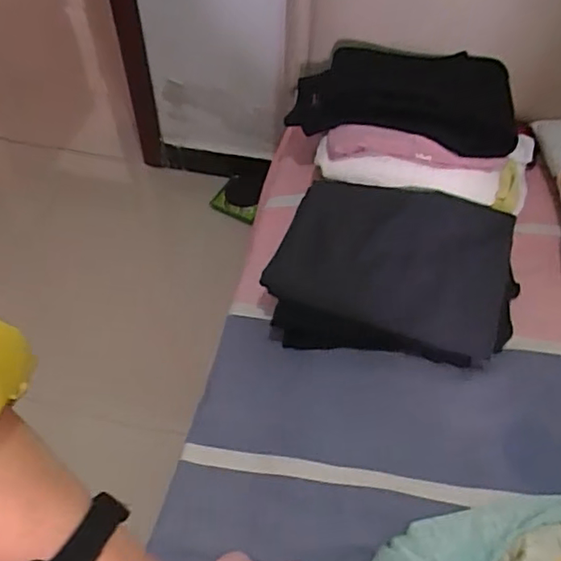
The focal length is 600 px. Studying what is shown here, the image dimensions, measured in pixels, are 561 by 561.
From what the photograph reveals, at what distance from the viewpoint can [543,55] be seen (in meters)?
1.196

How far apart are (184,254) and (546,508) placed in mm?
1320

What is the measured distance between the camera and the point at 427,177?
37.98 inches

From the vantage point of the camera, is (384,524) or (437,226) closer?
(384,524)

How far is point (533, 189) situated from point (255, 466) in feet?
2.446

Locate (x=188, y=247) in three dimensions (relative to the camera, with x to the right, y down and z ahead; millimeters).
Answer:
(-286, -101, 1849)

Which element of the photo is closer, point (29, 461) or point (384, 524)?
point (29, 461)

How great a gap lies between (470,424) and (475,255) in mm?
255

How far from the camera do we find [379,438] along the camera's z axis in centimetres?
90.2

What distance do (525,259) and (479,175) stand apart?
0.698 feet

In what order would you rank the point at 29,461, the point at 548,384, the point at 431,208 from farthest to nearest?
the point at 431,208 → the point at 548,384 → the point at 29,461

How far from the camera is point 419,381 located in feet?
2.962

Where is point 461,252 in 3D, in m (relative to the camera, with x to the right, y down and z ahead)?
(0.280, -0.043, 0.923)

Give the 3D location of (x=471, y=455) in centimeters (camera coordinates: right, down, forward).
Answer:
(27.5, 25.2, 86.0)

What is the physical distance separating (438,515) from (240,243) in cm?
111.5

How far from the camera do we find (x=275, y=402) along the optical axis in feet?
3.102

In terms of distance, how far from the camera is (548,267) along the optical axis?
1.062 metres

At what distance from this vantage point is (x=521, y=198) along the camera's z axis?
3.358 ft

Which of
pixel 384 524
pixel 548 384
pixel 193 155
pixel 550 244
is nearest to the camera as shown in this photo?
pixel 384 524

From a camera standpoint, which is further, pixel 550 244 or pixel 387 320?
pixel 550 244

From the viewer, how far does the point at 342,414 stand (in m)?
0.924

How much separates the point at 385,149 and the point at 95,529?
2.507 feet

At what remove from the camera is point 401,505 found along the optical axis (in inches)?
30.32
